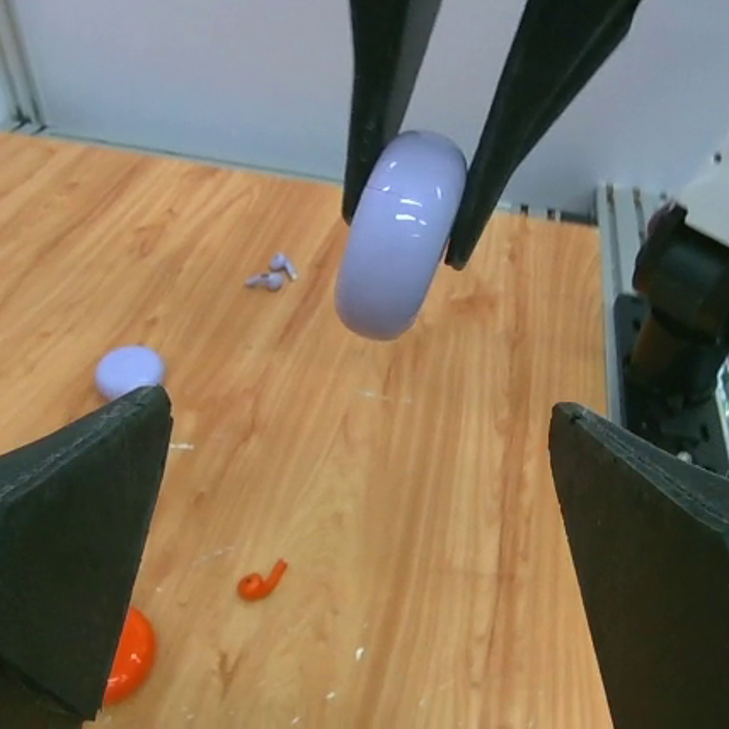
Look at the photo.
**Question:** What's the depth of the lilac earbud seen at (281, 264) in this frame?
**Answer:** 608 millimeters

**Question:** how long the rounded lilac charging case seen at (406, 210) is?
**Answer:** 47 millimeters

**Question:** Ignore everything else; how wide is the rounded lilac charging case seen at (406, 210)?
**Answer:** 20 millimeters

